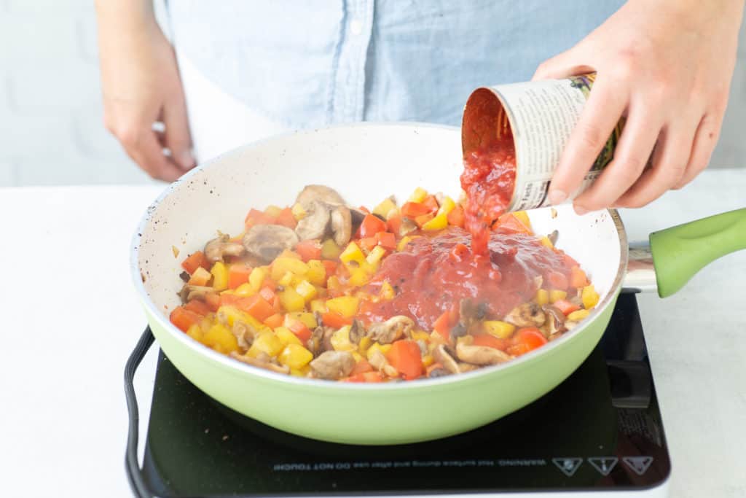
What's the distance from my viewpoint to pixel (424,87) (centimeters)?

That's 98.3 centimeters.

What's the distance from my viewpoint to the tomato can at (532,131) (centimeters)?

That's 68.1 centimeters.

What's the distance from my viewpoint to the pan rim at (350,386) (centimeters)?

That's 63.5 centimeters.

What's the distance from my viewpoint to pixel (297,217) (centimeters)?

That's 90.6 centimeters.

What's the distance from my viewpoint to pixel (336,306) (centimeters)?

That's 80.8 centimeters.

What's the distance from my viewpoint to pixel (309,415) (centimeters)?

That's 66.0 centimeters.

